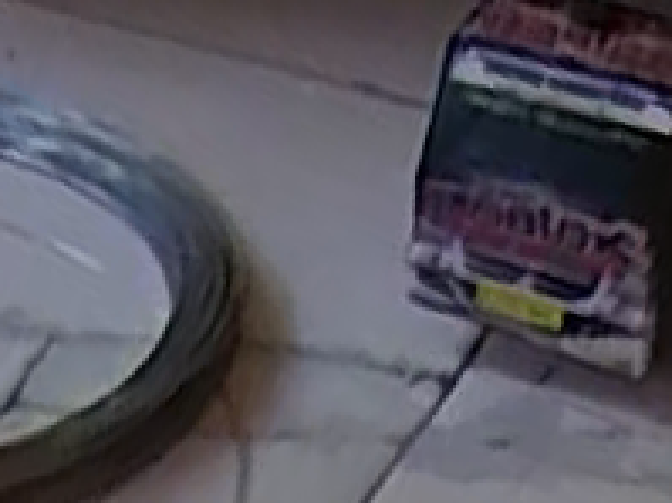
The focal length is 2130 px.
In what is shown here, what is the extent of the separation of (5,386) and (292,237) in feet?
0.45

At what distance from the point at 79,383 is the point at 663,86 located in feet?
0.78

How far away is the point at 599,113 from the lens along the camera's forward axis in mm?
761

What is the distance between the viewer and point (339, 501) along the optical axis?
0.71 m

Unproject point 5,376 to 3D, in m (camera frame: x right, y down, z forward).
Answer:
(-0.124, 0.047, 0.791)

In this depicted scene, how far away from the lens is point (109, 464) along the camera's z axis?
73.7 centimetres

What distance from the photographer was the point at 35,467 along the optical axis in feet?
2.41

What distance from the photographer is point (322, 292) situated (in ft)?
2.72

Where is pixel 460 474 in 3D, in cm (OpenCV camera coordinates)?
(4.3, 7.6, 72.2)

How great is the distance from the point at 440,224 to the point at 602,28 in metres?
0.09

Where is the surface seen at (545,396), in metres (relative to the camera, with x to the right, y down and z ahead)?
(0.076, 0.053, 0.774)

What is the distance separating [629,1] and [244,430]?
207 mm

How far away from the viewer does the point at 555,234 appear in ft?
2.42

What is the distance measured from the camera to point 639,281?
73.6cm

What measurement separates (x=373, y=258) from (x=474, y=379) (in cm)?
7.2

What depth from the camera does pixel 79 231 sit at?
0.86m

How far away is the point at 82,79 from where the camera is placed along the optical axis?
103.6 centimetres
